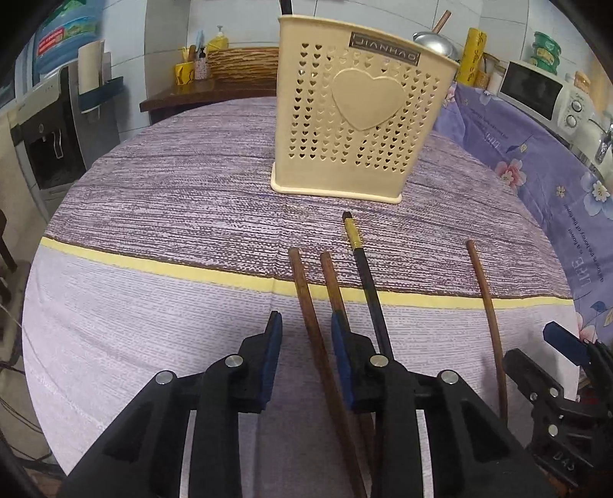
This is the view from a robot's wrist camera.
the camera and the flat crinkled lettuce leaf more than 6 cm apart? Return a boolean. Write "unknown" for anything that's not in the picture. unknown
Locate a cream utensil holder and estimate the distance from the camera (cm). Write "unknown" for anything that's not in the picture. column 354, row 114, 15.1 cm
